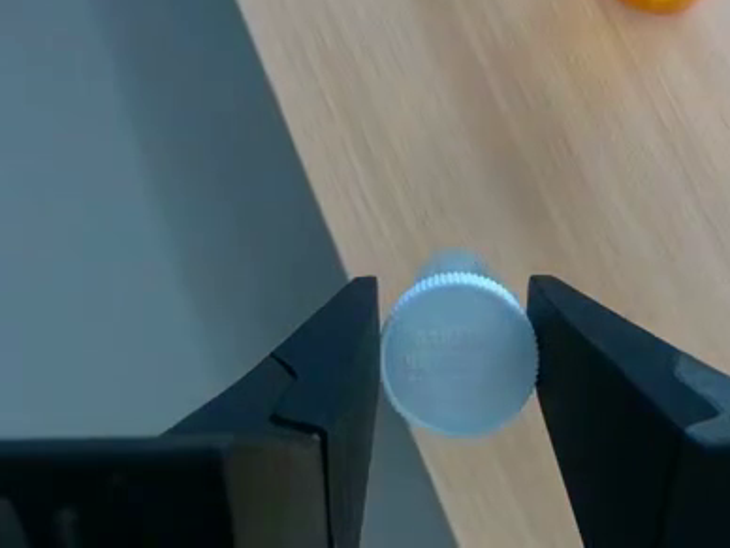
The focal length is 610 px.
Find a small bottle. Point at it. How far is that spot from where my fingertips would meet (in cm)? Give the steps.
Where the fingertips would meet: at (469, 310), depth ≈ 10.9 cm
Small bottle: at (456, 349), depth ≈ 9.8 cm
Ahead = object depth - fingertip depth = 9.8 - 10.9 = -1.1 cm
Right of the fingertips ≈ -0.3 cm
Down from the fingertips ≈ 0.4 cm
Distance = sqrt(ahead^2 + right^2 + down^2) = sqrt((-1.1)^2 + (-0.3)^2 + 0.4^2) = 1.2 cm
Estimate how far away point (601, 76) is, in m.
0.20
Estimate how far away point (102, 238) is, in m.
0.23
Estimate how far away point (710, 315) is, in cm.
18.2
